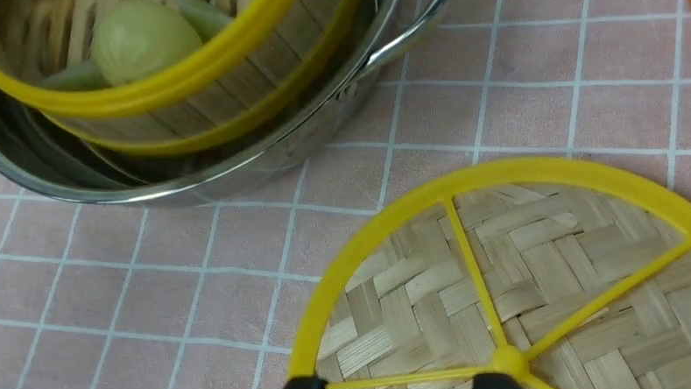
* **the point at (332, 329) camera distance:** 39.4cm.
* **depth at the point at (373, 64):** 39.4cm.
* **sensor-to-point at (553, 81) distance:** 43.0cm.
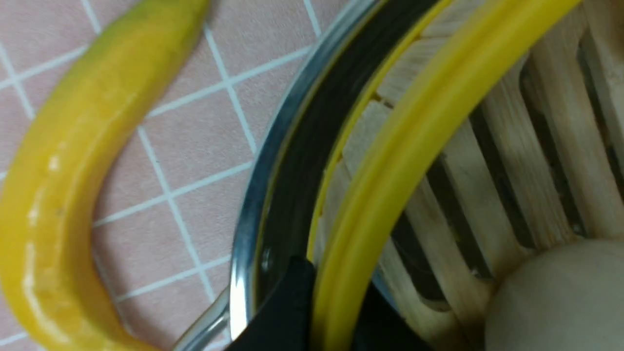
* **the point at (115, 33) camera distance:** 17.4cm.
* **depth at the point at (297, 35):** 19.0cm.
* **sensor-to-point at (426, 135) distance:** 6.4cm.
